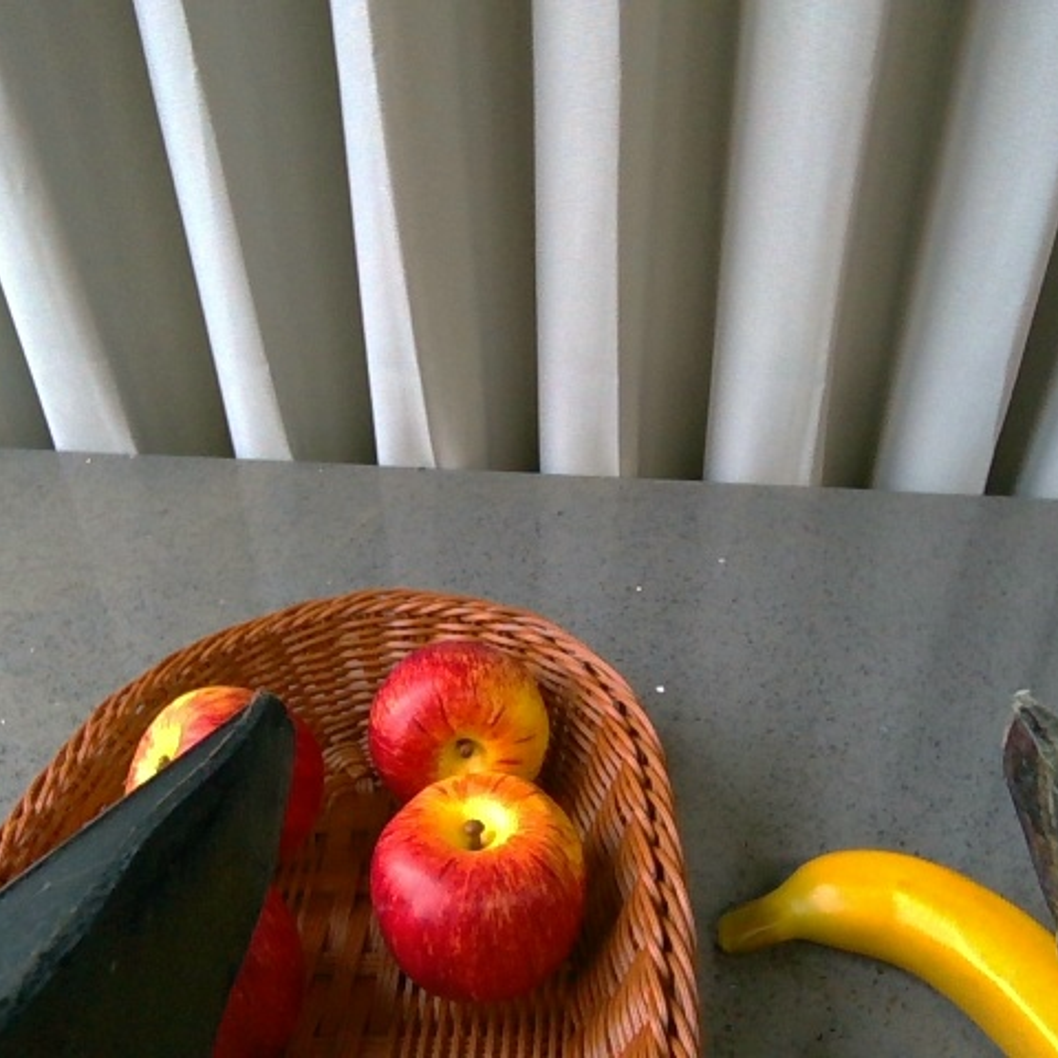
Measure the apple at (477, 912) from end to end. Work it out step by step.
True size ~ 7.1 cm
Opposite edges: (477, 774), (477, 1001)
Size in pixels = 1001 - 774 = 227 px
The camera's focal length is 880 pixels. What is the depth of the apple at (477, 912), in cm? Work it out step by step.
Depth = focal length * true size / size in pixels = 880 * 7.1 / 227 = 27.5 cm
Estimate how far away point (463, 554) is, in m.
0.60
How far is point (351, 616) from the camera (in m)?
0.42
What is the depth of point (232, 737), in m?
0.09
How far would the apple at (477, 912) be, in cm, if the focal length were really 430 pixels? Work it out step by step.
Depth = focal length * true size / size in pixels = 430 * 7.1 / 227 = 13.4 cm
